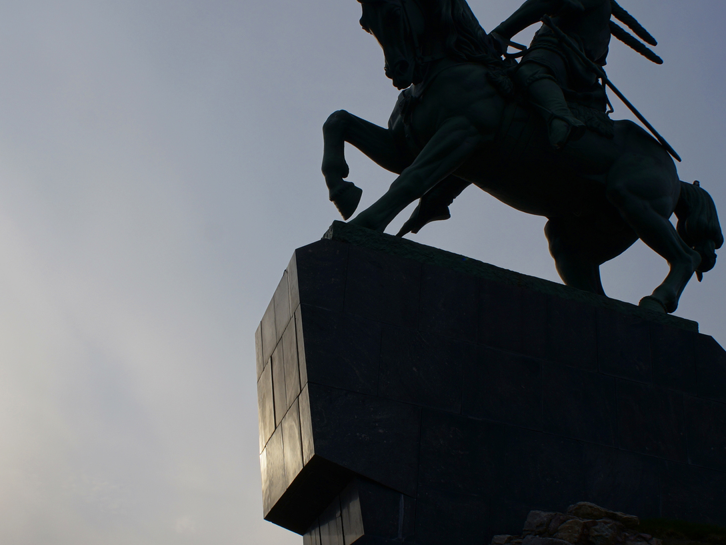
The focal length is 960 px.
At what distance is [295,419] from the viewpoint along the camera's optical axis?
28.5 ft

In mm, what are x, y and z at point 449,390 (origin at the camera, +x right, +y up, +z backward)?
(796, -1093, -8908)

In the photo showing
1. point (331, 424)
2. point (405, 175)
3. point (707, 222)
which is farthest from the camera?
point (707, 222)

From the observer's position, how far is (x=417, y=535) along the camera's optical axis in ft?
26.0

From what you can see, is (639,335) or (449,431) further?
(639,335)

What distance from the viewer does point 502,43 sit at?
1145 centimetres

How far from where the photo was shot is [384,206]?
9799 mm

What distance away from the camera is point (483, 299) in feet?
31.6

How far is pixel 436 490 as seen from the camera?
8.23 m

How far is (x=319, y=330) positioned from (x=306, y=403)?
733mm

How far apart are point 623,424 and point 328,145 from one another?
14.2 ft

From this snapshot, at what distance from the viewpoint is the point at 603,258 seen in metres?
12.1

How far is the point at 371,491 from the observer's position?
8028 mm

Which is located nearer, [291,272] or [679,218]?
[291,272]

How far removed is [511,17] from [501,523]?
20.5ft

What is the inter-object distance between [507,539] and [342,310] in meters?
2.50

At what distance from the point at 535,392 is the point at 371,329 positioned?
174 centimetres

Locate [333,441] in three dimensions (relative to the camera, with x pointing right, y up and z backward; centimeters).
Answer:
(-26, -144, -815)

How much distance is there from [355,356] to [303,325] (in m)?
0.55

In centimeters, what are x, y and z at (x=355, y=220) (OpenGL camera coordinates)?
(-8, 52, -969)

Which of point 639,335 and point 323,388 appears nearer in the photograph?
point 323,388

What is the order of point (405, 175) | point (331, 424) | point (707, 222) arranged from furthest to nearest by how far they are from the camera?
1. point (707, 222)
2. point (405, 175)
3. point (331, 424)

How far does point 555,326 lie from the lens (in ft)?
32.3
